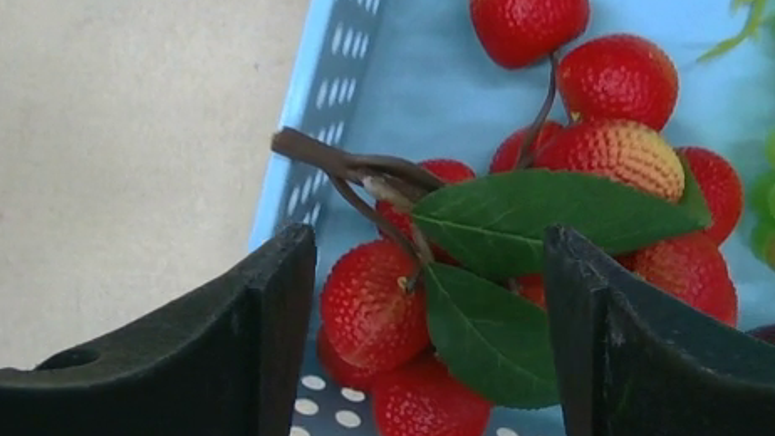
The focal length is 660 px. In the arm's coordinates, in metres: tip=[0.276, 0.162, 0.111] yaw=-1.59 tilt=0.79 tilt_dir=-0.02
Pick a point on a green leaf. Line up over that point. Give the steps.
Green leaf: pixel (487, 334)
Going straight down, the gripper lands at: (429, 227)
Offset right in the image ~ 0.015 m
Offset up in the image ~ -0.030 m
Image right, in the arm's axes = (cos(yaw), sin(yaw)) = (cos(-1.59), sin(-1.59)) = (-0.019, -1.000)
Image up, in the arm's axes = (-sin(yaw), cos(yaw)) = (1.000, -0.019)
Move = offset right * image right + offset up * image up = 0.015 * (-0.019, -1.000) + (-0.030) * (1.000, -0.019) = (-0.030, -0.014) m
Target = tip + move = (0.276, 0.162) + (-0.030, -0.014) = (0.246, 0.148) m
Distance to move = sqrt((-0.030)**2 + (-0.014)**2) = 0.033 m
Lined up to begin with (within 0.02 m)? 0.033 >= 0.02, so no
